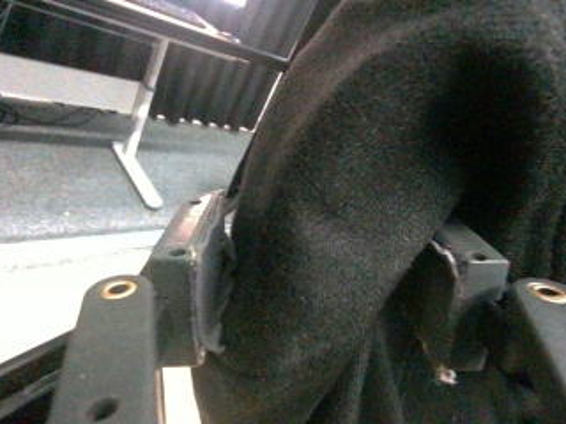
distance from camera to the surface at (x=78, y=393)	0.05 m
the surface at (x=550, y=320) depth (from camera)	0.06 m
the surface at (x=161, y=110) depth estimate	2.16 m
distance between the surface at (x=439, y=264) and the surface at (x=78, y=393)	0.07 m
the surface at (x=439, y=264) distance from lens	0.08 m
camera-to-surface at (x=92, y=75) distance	1.44 m
